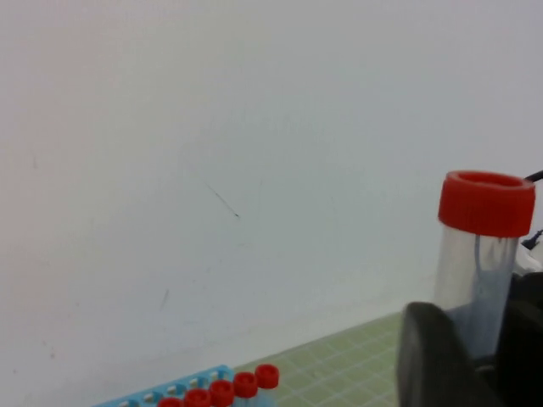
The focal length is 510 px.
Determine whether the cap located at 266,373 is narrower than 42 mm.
Yes.
